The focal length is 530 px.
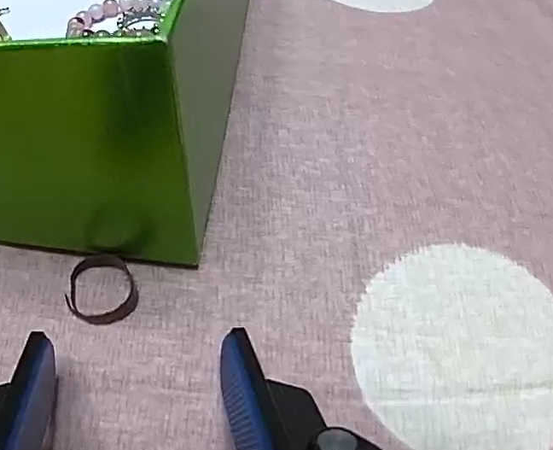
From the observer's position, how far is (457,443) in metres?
0.121

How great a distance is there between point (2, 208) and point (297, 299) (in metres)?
0.086

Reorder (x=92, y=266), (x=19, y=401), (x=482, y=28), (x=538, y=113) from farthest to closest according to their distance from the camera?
(x=482, y=28) → (x=538, y=113) → (x=92, y=266) → (x=19, y=401)

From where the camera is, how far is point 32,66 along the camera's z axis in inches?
3.65

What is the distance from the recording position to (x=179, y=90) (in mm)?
101

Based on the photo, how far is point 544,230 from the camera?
6.43 inches

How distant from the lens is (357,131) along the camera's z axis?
18.7 centimetres

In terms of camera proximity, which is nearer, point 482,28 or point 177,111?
point 177,111

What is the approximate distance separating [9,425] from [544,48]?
0.271 m

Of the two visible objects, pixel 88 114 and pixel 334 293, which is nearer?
pixel 88 114

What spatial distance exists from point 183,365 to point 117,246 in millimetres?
39

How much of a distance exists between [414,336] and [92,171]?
9.5 centimetres

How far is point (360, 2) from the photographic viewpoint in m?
0.246

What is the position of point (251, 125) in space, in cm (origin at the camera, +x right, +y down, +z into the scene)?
(-0.8, -3.6, 18.7)

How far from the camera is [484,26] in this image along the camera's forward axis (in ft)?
0.791

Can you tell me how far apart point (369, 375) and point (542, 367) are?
0.054 m

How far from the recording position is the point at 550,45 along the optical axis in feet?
0.776

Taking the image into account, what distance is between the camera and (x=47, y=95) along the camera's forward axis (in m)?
0.099

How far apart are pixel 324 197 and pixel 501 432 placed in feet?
0.293

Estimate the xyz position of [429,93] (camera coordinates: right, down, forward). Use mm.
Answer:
(64, -52, 203)

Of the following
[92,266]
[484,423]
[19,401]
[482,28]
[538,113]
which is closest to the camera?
[19,401]

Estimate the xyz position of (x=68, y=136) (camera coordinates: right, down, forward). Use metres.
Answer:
(-0.045, -0.020, 0.109)

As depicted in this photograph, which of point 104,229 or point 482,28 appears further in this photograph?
point 482,28
